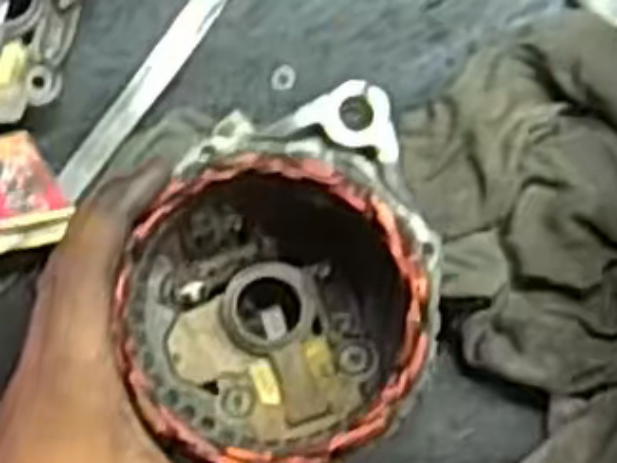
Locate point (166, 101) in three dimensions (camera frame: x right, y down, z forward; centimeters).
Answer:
(-6.3, -5.8, 55.0)

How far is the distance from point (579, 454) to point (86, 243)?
0.780 ft

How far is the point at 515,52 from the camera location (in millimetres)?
524

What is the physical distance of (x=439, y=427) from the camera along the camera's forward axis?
1.821 feet

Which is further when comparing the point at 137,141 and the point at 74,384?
the point at 137,141

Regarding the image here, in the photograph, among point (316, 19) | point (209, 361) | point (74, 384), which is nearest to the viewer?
point (74, 384)

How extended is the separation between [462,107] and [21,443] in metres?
0.220

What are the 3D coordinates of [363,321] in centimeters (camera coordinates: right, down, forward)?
(2.2, 3.6, 51.1)

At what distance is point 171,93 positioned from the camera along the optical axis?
551 mm

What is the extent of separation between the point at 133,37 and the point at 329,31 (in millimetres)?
87

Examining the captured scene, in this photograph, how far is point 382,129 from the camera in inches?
18.58

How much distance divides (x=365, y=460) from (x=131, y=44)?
0.208 meters

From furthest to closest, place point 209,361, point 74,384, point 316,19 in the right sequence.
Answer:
point 316,19, point 209,361, point 74,384

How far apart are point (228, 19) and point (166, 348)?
0.153m

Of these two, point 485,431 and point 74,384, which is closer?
point 74,384

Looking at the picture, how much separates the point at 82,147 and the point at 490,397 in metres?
0.209

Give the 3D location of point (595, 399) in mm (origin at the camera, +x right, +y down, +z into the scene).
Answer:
(118, 70, 537)

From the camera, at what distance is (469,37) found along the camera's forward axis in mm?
561

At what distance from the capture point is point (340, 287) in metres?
0.512

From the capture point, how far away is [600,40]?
1.699 feet

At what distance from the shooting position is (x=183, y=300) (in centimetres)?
50.8

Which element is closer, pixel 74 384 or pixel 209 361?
pixel 74 384

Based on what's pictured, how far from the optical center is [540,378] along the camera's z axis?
52.8 centimetres
